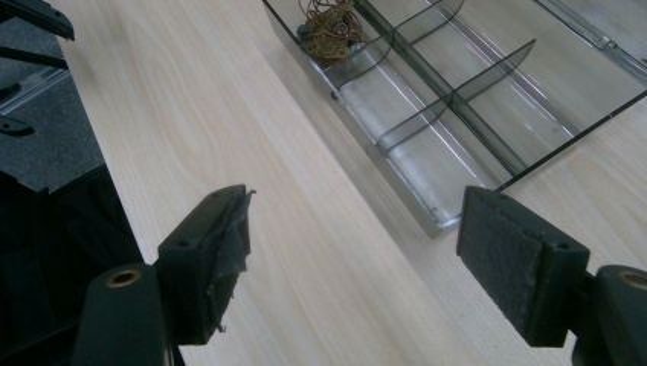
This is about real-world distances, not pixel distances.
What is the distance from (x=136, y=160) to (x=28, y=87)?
1.233m

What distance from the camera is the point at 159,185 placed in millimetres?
228

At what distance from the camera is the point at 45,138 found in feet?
3.378

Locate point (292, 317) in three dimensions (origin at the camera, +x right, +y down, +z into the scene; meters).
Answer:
(-0.017, 0.076, 0.186)

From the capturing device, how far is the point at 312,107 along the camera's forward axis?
0.229 metres

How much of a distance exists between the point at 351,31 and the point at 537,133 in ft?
0.442

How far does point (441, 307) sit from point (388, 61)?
162mm

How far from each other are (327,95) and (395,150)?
0.055 meters

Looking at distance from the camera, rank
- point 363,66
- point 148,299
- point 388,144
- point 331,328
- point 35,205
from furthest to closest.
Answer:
point 35,205 > point 363,66 > point 388,144 > point 331,328 > point 148,299

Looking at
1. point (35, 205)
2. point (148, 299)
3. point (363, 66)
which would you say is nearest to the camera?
point (148, 299)

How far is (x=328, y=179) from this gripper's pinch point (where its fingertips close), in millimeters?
98

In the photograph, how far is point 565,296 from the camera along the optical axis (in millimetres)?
67

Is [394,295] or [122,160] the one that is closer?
[394,295]

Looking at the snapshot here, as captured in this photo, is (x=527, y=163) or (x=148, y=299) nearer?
(x=148, y=299)

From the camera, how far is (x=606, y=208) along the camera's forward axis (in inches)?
7.12

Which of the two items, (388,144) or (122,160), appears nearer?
(388,144)

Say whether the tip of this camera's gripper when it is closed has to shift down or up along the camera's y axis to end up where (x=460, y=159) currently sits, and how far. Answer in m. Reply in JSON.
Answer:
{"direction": "up", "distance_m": 0.021}

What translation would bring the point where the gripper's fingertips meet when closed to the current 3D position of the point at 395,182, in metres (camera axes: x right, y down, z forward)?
(0.033, -0.007, 0.075)

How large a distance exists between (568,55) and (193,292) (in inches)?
10.12

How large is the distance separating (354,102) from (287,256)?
0.362 ft

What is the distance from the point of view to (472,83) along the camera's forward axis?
7.62 inches

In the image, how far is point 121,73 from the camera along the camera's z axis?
26.7 centimetres

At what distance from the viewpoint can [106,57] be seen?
0.276m

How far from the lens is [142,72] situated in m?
0.264

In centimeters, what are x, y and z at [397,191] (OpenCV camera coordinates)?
(4.3, 0.5, 19.3)

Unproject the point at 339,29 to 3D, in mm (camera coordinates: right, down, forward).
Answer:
(11, -104, 225)

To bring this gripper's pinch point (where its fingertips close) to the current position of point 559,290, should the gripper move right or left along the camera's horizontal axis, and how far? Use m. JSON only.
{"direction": "right", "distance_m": 0.039}
